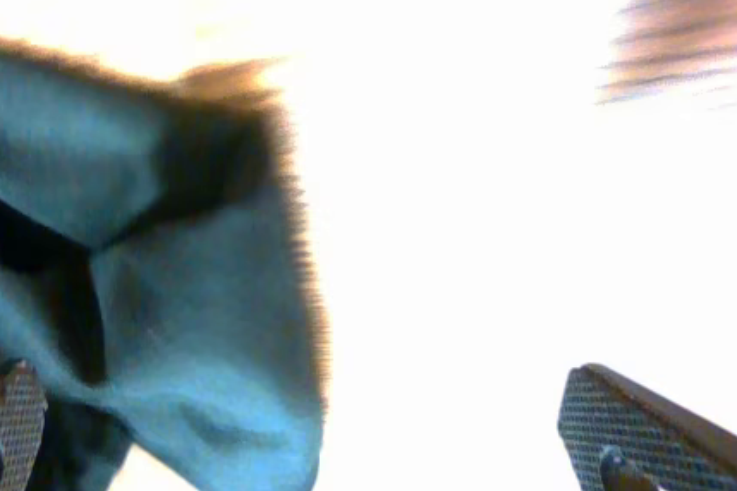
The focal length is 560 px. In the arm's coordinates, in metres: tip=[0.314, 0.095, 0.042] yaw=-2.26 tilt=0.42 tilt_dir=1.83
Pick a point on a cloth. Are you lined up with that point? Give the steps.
Cloth: pixel (21, 212)
Where the gripper would land: (355, 191)
Offset right in the image ≈ -0.088 m
Offset up in the image ≈ -0.016 m
Image right, in the arm's axes = (cos(yaw), sin(yaw)) = (cos(-2.26), sin(-2.26)) = (-0.636, -0.772)
Image up, in the arm's axes = (-sin(yaw), cos(yaw)) = (0.772, -0.636)
Move = offset right × image right + offset up × image up = -0.088 × (-0.636, -0.772) + (-0.016) × (0.772, -0.636) = (0.044, 0.078) m
Target = tip + move = (0.314, 0.095) + (0.044, 0.078) = (0.358, 0.173) m
Distance to move = √(0.044² + 0.078²) = 0.090 m
Lined up (within 0.02 m)? 0.090 ≥ 0.02, so no
